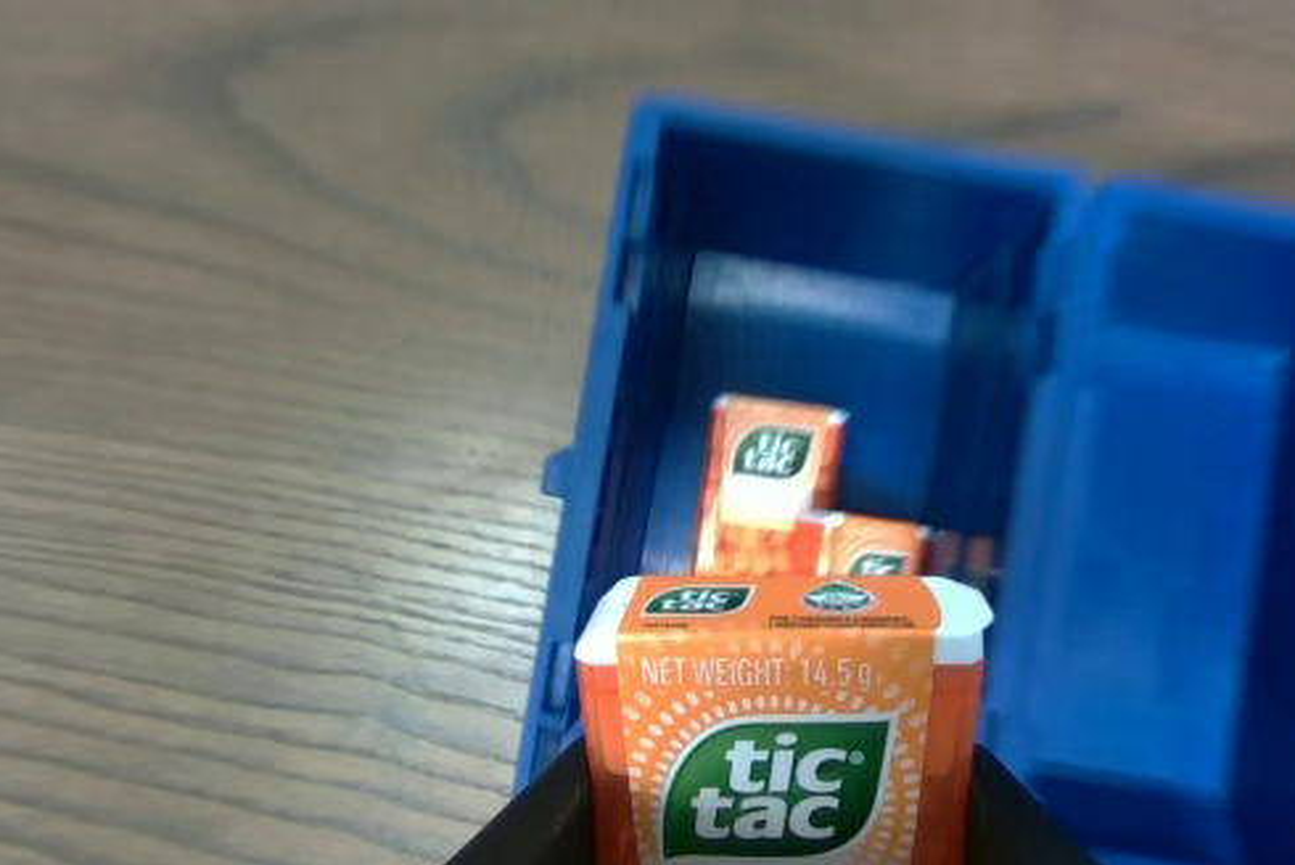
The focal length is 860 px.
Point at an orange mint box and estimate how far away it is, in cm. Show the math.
Location: (786, 686)
Endpoints: (593, 764), (968, 764)
Size in the image = 968 − 593 = 375 px
Actual size ≈ 3.2 cm
Depth = focal length × actual size / size in the image = 860 × 3.2 / 375 = 7.3 cm
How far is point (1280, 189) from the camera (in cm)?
26.8
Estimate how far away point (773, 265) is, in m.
0.256
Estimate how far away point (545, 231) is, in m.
0.263
